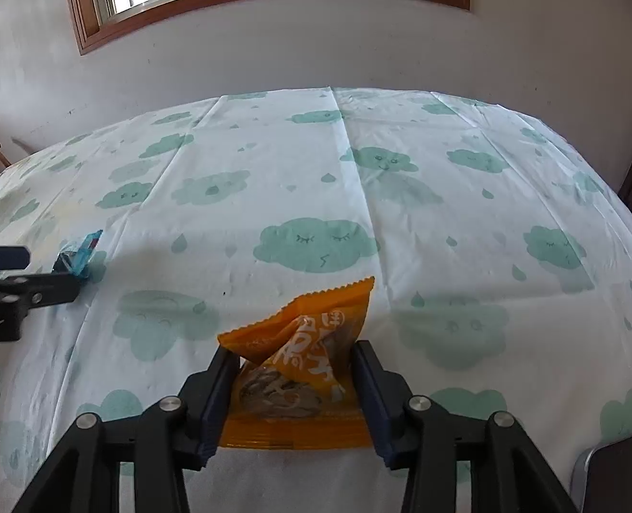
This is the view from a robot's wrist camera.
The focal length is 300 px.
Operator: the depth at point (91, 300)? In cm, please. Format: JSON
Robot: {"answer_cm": 14.8}
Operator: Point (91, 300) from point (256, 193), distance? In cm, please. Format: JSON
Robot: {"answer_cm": 14.0}
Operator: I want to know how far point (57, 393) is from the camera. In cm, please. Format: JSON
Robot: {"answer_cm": 10.4}
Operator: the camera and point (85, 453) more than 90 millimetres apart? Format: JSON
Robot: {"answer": false}
